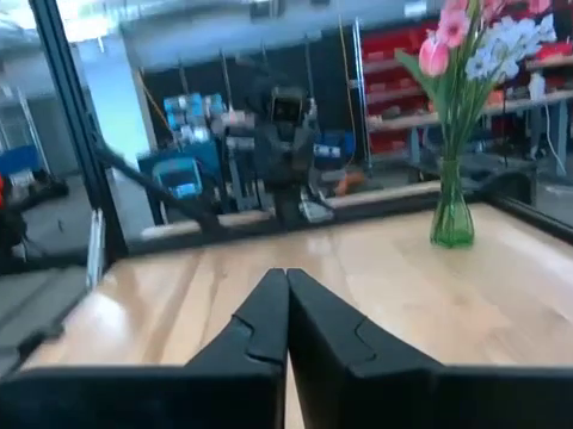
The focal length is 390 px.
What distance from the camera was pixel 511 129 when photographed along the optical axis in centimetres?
376.2

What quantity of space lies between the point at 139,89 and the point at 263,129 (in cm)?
478.6

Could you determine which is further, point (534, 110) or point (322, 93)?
point (322, 93)

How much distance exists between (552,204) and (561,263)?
296.7cm

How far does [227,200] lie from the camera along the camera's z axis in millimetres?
2874

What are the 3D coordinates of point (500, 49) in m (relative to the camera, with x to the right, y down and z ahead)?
(0.252, -0.196, 0.481)

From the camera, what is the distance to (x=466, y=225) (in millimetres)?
592

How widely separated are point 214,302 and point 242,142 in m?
0.238

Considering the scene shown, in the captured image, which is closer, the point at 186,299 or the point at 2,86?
the point at 186,299

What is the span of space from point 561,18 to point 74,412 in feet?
15.327

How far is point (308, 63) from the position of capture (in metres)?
4.450

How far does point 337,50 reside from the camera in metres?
4.369

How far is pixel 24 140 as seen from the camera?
4175 mm

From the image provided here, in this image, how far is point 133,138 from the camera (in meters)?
4.900

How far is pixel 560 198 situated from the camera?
3077 mm

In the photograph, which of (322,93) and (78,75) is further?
(322,93)

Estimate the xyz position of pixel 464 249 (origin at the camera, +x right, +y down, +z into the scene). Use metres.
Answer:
(0.258, 0.051, 0.586)
